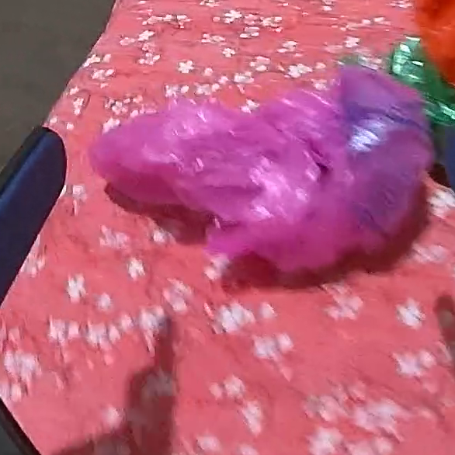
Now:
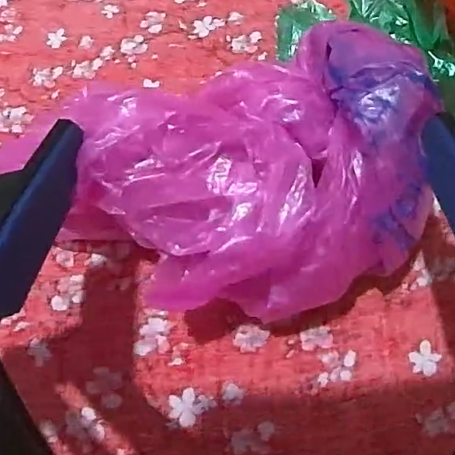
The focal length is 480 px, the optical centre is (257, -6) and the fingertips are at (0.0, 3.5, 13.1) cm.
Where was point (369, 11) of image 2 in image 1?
[402, 70]
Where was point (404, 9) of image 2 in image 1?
[423, 69]
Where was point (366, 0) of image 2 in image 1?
[400, 62]
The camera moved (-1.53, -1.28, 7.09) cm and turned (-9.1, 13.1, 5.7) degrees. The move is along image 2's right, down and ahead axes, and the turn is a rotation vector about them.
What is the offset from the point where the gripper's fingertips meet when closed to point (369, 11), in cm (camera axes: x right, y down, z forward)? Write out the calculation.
In image 1: (402, 70)
Lens distortion: too large to triangulate
Depth ~ 15.3 cm
Right of the camera = (x - centre x) * depth / focal length = (369 - 257) * 15.3 / 480 = 3.6 cm
Down from the camera = (y - centre y) * depth / focal length = (11 - (-6)) * 15.3 / 480 = 0.5 cm
Offset = (right, down, depth) - fingertips = (3.6, 0.5, 15.3) - (0.0, 3.5, 13.1) = (3.6, -3.0, 2.2) cm
Between the fingers? no
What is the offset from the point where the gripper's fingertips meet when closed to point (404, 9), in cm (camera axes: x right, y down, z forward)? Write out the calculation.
In image 1: (423, 69)
Lens distortion: too large to triangulate
Depth ~ 14.6 cm
Right of the camera = (x - centre x) * depth / focal length = (404 - 257) * 14.6 / 480 = 4.5 cm
Down from the camera = (y - centre y) * depth / focal length = (9 - (-6)) * 14.6 / 480 = 0.5 cm
Offset = (right, down, depth) - fingertips = (4.5, 0.5, 14.6) - (0.0, 3.5, 13.1) = (4.5, -3.0, 1.5) cm
Between the fingers? no
